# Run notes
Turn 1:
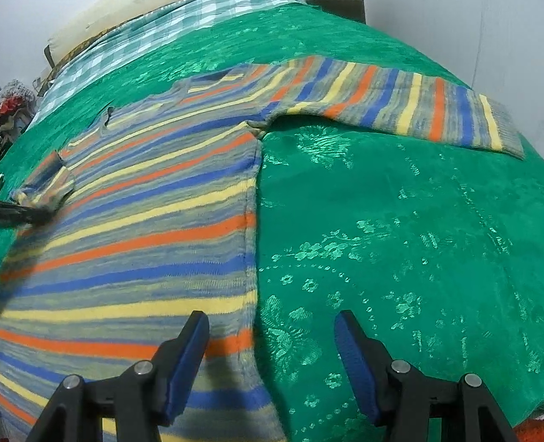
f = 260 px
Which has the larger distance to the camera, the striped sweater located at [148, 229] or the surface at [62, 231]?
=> The surface at [62, 231].
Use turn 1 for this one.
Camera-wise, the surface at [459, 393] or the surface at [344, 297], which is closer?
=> The surface at [459, 393].
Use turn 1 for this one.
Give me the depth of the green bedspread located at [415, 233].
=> 5.0 inches.
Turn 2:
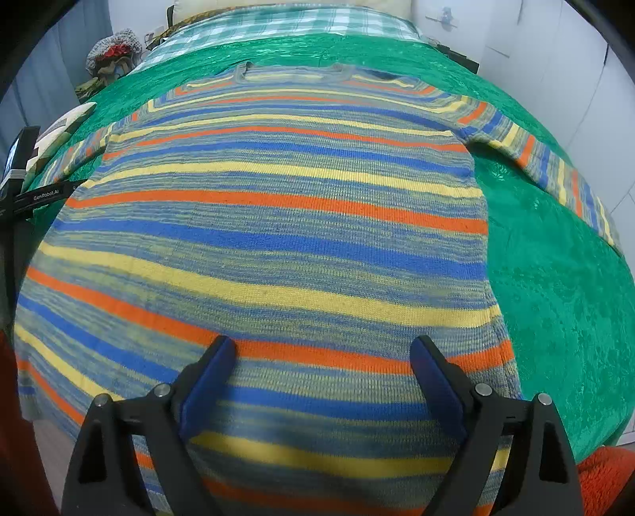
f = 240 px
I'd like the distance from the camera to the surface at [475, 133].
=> 6.7 inches.
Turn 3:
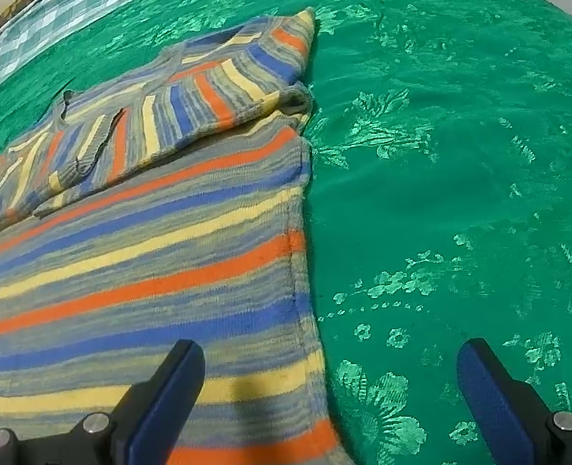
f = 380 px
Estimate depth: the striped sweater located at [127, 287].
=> 7.1 inches.
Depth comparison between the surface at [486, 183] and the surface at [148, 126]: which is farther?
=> The surface at [148, 126].
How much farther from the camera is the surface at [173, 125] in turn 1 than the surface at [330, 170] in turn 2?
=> 5.1 inches.
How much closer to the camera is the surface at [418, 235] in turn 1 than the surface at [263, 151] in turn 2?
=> 1.2 inches.
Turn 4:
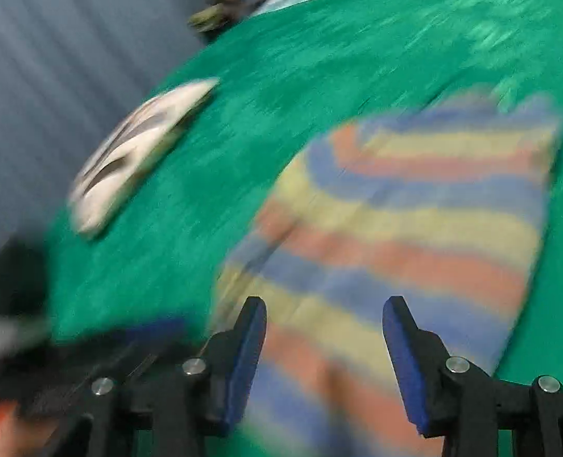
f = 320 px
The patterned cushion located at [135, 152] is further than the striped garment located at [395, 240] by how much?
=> 14.1 inches.
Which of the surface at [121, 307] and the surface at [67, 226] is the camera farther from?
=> The surface at [67, 226].
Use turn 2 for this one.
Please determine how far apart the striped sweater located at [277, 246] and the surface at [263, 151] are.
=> 3.4 inches.
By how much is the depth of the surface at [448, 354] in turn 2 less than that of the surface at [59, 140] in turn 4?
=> 53.2 inches.
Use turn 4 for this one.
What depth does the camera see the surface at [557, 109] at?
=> 6.8 inches.
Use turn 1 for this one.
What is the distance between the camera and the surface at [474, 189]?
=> 5.2 inches.
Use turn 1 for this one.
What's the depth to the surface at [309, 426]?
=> 3.5 inches.
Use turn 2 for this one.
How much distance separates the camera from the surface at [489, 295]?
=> 4.1 inches.
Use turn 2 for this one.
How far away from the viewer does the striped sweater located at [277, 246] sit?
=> 4.6 inches.
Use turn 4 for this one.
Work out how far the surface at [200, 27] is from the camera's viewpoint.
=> 72.6 inches.
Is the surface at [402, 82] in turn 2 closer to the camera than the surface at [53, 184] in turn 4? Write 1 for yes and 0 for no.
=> 1
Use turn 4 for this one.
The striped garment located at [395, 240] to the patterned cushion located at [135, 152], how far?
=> 20.6 inches.
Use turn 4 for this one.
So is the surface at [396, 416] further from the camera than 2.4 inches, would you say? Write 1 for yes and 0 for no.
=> 1
